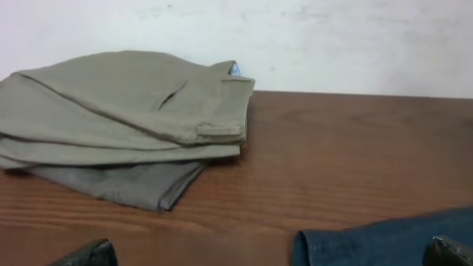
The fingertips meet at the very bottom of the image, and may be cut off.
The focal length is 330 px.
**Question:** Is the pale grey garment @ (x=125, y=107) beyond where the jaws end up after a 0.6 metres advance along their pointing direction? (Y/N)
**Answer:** N

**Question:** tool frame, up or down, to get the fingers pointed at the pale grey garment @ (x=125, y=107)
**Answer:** down

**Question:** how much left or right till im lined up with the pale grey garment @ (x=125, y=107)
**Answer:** left 0.173 metres

